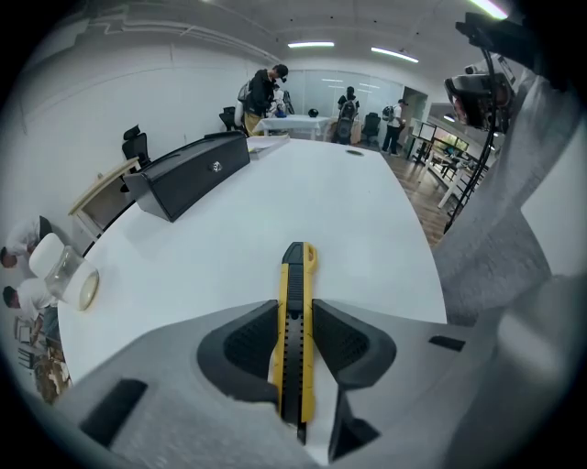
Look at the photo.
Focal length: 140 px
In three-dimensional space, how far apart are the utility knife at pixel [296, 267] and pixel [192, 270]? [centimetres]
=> ~11.4 centimetres
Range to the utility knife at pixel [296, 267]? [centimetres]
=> About 11.5 centimetres from the camera.
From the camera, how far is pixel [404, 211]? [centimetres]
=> Approximately 20.3 centimetres.
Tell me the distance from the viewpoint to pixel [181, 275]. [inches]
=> It's 4.8 inches away.
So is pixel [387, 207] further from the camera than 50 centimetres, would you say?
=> nope
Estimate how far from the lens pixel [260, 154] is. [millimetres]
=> 355 millimetres.
